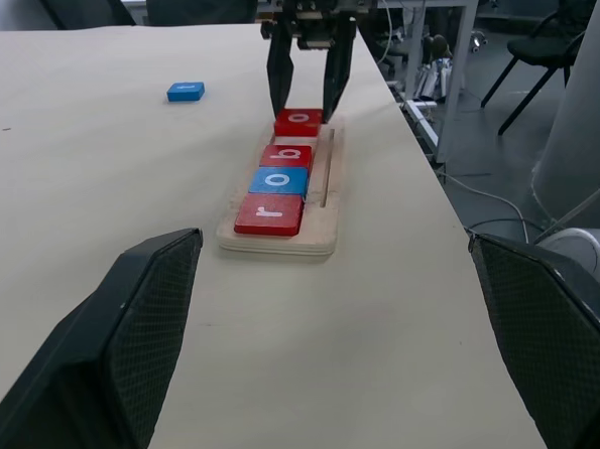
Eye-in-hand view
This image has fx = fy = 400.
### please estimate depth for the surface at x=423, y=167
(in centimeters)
approx. 25.5 centimeters

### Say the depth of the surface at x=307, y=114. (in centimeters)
approx. 29.2 centimeters

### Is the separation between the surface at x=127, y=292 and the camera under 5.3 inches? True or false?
true

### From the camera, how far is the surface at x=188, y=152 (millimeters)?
approx. 280 millimeters

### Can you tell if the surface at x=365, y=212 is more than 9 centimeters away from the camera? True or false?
true

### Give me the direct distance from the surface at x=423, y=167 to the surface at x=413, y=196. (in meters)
approx. 0.036 meters

